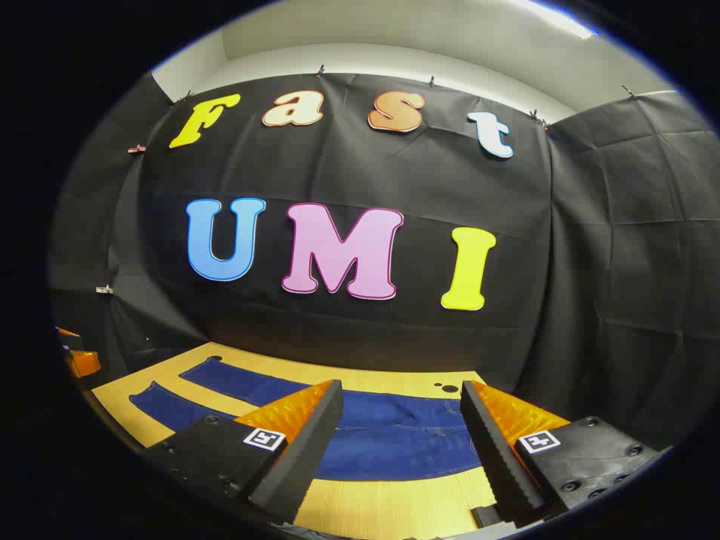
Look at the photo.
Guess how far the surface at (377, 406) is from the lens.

53.9 cm or so.

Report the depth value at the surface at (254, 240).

70.5 cm from the camera.

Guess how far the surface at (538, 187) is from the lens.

Approximately 71.9 cm.

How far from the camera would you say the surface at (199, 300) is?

Roughly 73.7 cm from the viewpoint.

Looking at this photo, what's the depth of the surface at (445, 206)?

Approximately 70.1 cm.

